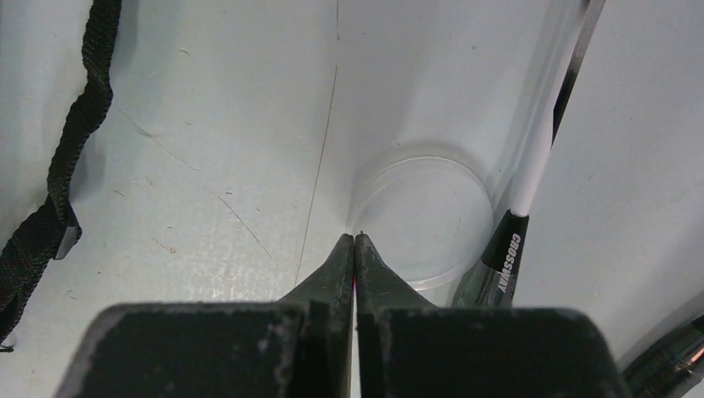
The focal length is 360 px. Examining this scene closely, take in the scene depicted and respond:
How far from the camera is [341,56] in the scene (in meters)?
0.12

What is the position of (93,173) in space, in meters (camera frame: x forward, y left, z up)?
(0.133, 0.098, 0.010)

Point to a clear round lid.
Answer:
(432, 220)

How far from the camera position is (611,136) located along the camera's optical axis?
151 mm

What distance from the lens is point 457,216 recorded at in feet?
0.53

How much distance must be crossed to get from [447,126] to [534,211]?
0.06 metres

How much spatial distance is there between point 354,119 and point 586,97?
0.09 metres

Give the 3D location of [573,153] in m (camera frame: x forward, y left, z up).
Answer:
(0.153, -0.094, 0.020)

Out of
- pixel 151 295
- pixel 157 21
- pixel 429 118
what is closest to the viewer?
pixel 157 21

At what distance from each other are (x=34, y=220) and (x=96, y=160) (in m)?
0.03

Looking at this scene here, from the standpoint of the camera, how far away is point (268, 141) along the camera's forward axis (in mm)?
135

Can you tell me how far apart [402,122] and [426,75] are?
1.9cm

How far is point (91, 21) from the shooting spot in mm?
109

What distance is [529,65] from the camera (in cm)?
13.4

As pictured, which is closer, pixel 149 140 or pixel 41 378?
pixel 149 140

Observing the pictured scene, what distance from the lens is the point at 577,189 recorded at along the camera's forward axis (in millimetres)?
162

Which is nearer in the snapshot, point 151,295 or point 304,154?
point 304,154

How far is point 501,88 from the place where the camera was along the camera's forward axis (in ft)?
0.45
